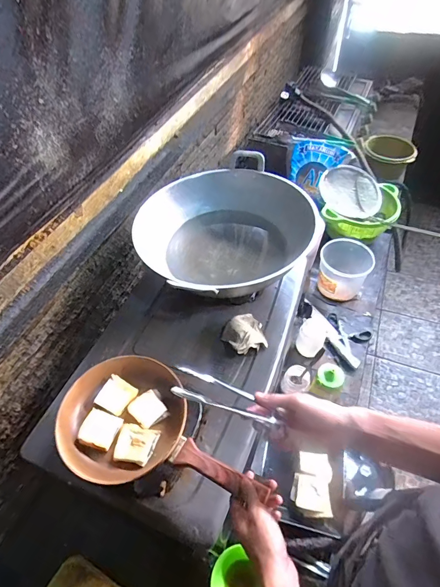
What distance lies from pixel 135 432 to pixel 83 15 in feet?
2.597

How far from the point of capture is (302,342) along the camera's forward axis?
934mm

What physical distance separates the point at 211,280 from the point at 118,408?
358mm

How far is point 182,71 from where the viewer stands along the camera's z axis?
1.036 meters

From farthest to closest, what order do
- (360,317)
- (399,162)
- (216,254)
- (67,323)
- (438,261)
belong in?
(438,261), (399,162), (360,317), (216,254), (67,323)

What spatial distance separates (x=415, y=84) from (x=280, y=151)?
1.244 meters

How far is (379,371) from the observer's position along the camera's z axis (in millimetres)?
1556

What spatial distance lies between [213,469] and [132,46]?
909mm

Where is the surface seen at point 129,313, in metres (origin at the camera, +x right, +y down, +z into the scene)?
(-0.221, 0.049, 0.849)

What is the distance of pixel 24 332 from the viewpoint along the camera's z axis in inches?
27.40

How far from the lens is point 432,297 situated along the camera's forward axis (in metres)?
1.786

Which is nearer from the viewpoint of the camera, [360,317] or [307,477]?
[307,477]

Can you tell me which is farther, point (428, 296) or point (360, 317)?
point (428, 296)

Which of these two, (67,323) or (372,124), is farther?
(372,124)

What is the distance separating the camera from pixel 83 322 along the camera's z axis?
865mm

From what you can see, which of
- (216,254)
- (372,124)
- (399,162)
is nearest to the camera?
(216,254)

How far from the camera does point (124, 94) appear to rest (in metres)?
0.816

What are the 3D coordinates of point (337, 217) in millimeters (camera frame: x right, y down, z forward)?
(374, -241, 1099)

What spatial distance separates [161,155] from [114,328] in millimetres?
523

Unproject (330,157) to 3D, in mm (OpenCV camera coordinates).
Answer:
(386, -472, 1206)

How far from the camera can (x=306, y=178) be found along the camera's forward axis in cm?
129.8

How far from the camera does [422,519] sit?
34.3 centimetres

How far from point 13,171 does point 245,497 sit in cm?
65.6
